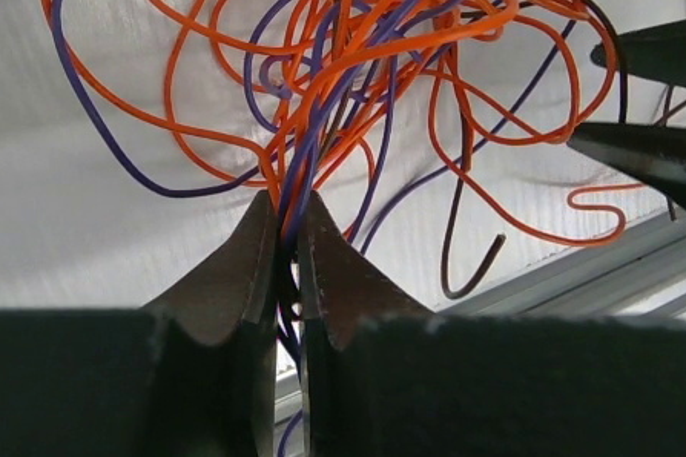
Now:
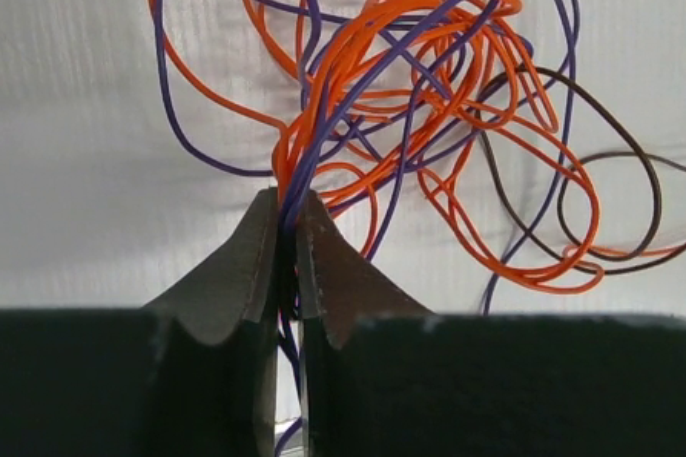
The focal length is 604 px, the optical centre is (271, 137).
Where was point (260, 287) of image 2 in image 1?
on the gripper
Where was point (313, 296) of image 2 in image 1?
on the gripper
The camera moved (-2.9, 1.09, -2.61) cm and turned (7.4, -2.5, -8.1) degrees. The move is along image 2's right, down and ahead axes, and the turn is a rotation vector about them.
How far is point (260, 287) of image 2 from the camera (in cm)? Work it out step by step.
Match in image 1: it moves with the camera, so can't triangulate
Depth ≈ 8.6 cm
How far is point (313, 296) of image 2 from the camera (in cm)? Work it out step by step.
Match in image 1: it moves with the camera, so can't triangulate
Depth ≈ 8.1 cm
